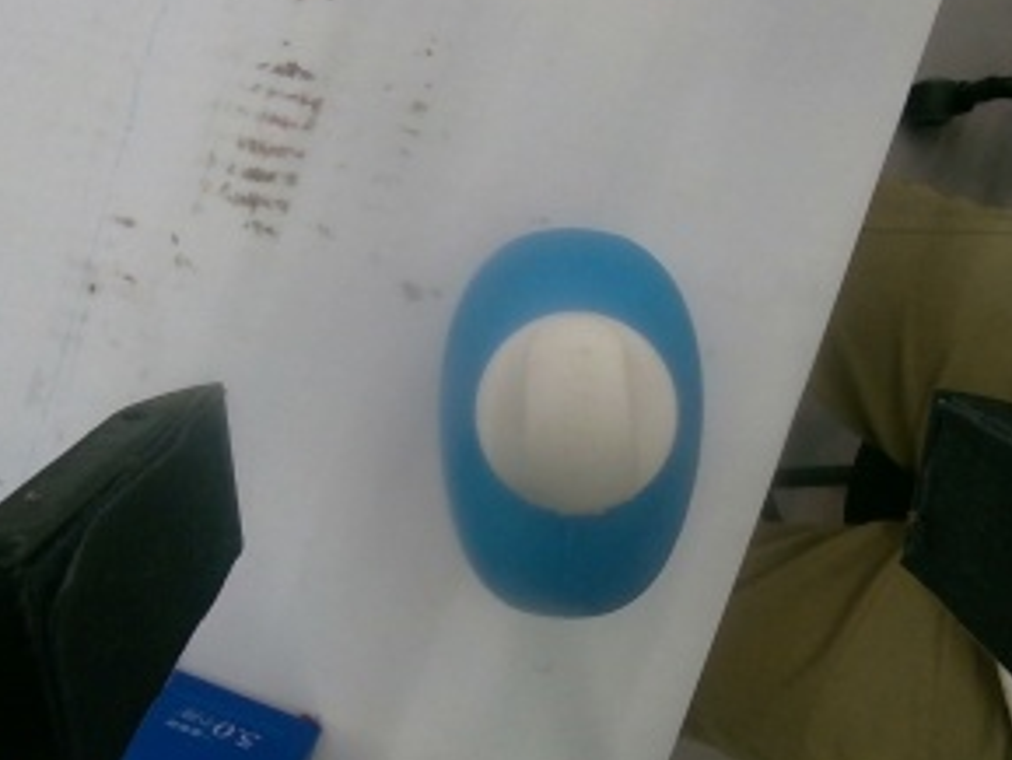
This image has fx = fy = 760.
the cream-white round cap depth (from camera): 12 cm
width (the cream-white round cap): 3 cm
